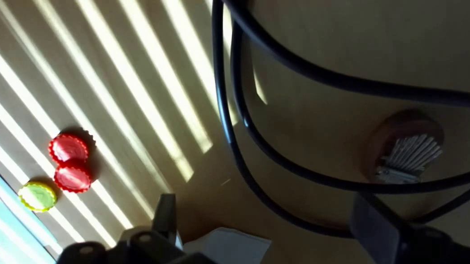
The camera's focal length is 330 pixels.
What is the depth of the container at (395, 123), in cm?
25.6
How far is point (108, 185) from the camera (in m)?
0.299
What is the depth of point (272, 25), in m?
0.232
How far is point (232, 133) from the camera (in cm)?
26.7
